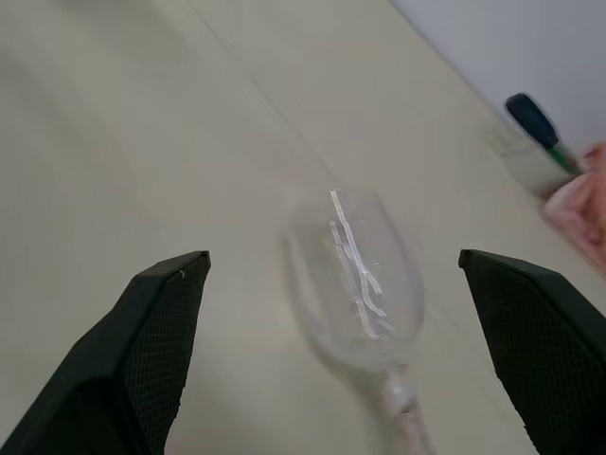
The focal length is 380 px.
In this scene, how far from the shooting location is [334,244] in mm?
243

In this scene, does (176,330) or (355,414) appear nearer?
(176,330)

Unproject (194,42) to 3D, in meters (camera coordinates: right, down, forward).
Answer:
(-0.083, -0.148, 0.292)

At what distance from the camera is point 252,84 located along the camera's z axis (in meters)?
0.299

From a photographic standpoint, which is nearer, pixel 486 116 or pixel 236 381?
pixel 236 381

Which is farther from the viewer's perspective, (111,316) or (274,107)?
(274,107)

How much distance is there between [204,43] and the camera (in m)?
0.298

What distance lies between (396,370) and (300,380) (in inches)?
2.19

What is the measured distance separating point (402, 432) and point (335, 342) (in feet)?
0.181

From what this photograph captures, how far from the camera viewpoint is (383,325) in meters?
0.218

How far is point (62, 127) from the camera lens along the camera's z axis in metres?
0.201

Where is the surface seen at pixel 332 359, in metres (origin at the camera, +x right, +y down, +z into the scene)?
(0.018, 0.070, 0.199)

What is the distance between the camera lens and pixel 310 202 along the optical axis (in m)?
0.256

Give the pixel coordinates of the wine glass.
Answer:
(355, 285)

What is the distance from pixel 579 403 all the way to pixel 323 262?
0.174 metres

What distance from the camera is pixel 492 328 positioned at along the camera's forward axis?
8.7 cm

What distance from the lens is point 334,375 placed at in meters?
0.196

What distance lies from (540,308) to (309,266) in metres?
0.162
